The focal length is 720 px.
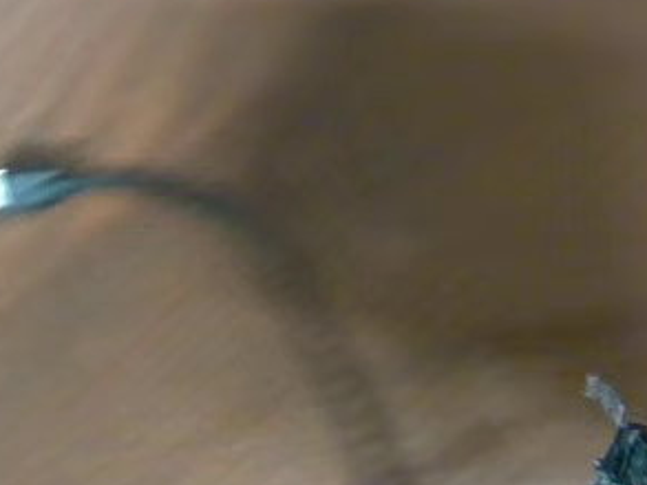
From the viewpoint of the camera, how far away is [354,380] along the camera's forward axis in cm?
18.1

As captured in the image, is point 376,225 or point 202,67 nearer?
point 376,225

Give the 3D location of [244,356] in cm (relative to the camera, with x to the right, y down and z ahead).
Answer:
(-2.2, 3.0, 19.1)

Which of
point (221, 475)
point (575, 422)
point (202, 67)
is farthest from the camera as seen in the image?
point (202, 67)

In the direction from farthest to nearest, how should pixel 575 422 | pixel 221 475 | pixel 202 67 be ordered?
pixel 202 67 > pixel 221 475 > pixel 575 422

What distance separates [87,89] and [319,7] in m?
0.078

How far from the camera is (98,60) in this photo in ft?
0.729

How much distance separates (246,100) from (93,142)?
52 millimetres

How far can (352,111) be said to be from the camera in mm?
194

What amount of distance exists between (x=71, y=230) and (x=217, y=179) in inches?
2.00

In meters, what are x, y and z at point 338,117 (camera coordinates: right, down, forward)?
(0.003, -0.034, 0.195)

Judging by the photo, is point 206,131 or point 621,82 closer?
point 621,82

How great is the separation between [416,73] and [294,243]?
0.054 metres

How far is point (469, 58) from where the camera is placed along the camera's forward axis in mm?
187

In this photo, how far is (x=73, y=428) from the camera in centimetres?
20.2

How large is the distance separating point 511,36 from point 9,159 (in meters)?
0.158

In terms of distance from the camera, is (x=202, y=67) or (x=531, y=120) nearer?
(x=531, y=120)

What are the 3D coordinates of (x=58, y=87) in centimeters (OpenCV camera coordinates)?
(-8.7, -5.1, 22.6)

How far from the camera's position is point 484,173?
0.181 m

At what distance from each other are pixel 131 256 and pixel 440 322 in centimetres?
9.0

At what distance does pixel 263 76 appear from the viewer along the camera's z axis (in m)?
0.204

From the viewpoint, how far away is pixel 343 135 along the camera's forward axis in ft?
0.635

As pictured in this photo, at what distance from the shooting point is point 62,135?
0.221 m
